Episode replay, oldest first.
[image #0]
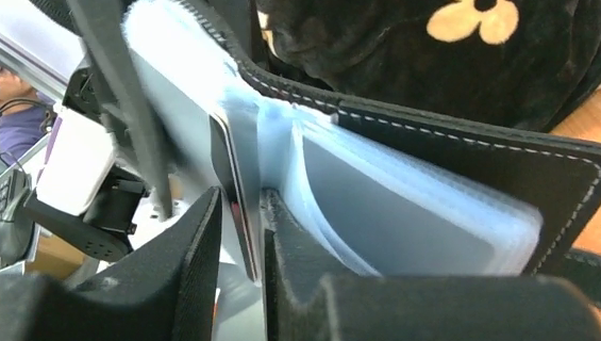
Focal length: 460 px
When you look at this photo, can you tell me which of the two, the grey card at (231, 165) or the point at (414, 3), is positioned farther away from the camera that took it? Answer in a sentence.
The point at (414, 3) is the farther one.

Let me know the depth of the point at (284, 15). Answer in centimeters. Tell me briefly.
Approximately 44.7 centimeters.

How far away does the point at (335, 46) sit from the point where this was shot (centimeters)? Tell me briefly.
46.8 centimeters.

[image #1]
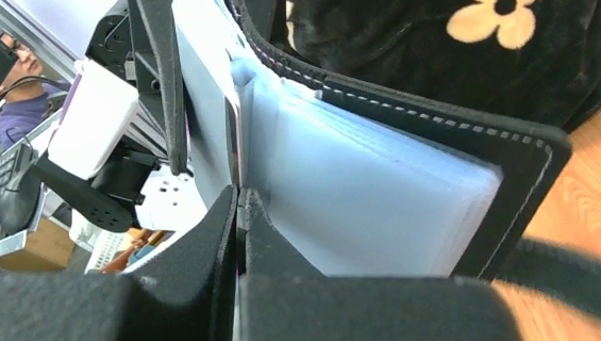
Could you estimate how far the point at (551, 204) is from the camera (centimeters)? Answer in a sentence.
The depth is 52.2 centimeters.

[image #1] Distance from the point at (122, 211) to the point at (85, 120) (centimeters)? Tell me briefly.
Just about 11.8 centimeters.

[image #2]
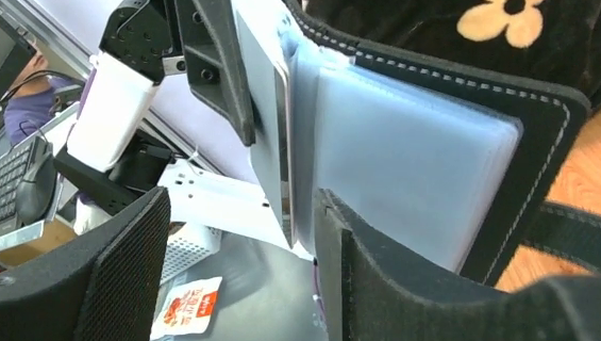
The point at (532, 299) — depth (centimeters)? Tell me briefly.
Close to 3.9 centimeters.

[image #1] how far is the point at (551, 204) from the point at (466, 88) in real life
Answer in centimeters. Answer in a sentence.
They're about 15.5 centimeters apart.

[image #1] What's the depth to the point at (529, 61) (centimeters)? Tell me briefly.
48.8 centimeters.

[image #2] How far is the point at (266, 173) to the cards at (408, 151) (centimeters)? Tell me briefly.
Close to 7.3 centimeters.

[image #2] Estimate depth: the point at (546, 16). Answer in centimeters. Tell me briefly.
Depth: 48.5 centimeters.

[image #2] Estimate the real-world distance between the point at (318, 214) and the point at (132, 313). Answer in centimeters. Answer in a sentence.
The distance is about 5.9 centimeters.

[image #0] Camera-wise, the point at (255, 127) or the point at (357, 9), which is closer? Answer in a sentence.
It's the point at (255, 127).

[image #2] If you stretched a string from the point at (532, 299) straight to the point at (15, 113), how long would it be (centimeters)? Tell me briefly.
Straight line: 163.9 centimeters.

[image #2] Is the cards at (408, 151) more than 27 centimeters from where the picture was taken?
No.

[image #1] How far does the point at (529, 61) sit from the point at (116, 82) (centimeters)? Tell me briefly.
About 41.1 centimeters.

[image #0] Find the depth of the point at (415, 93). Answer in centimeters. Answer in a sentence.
The point at (415, 93) sits about 50.0 centimeters away.

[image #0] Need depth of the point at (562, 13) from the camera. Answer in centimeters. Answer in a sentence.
It's roughly 47.2 centimeters from the lens.

